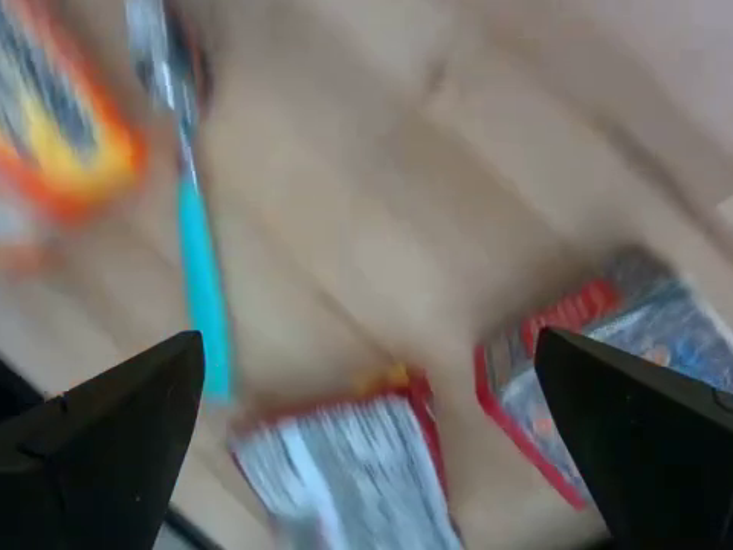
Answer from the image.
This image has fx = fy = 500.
Tell me the distance between the camera and the small red packet @ (568,312). Report lengths in centimeters. Answer in JSON.
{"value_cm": 19.1}

Report the point-to-point distance between pixel (388,459) and the small red packet @ (568,312). Report lengths in centimeters. Answer in JSON.
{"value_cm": 9.8}

How far does the camera sit from pixel (283,497) (centimeters)? Answer in JSON.
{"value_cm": 24.0}

In this picture, how far from the camera is pixel (217,491) (centimeters)? Answer in JSON.
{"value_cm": 29.4}

How far is pixel (581,231) from me, looking through this camera (centimeters)? Answer in JSON.
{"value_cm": 20.4}

What's the z-distance of pixel (28,174) from the camera (centimeters)? Answer in JSON.
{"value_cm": 20.4}

